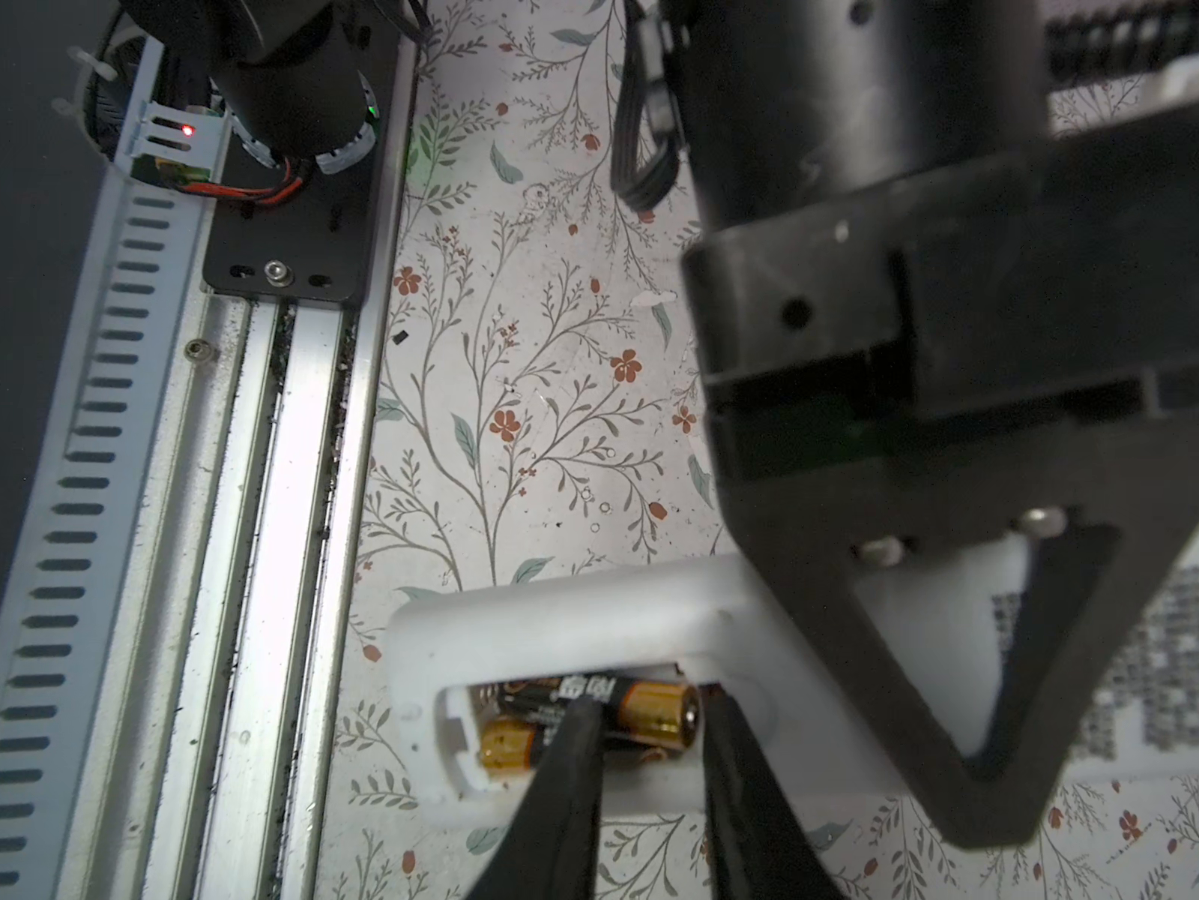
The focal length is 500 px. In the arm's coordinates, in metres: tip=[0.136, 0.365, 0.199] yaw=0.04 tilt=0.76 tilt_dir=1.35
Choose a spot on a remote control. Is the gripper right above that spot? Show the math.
Remote control: at (602, 616)
Where the gripper would land: (649, 723)
Gap right in the image ≈ -0.009 m
Gap up in the image ≈ 0.017 m
Image right, in the arm's axes = (cos(yaw), sin(yaw)) = (cos(0.04), sin(0.04)) = (0.999, 0.040)
Image up, in the arm's axes = (-sin(yaw), cos(yaw)) = (-0.040, 0.999)
Move = gap right · image right + gap up · image up = -0.009 · (0.999, 0.040) + 0.017 · (-0.040, 0.999) = (-0.010, 0.017) m
Goal = tip + move = (0.136, 0.365) + (-0.010, 0.017) = (0.126, 0.382) m
Distance to move = √((-0.010)² + 0.017²) = 0.01972 m
Lined up (within 0.02 m)? 0.01972 < 0.02, so yes
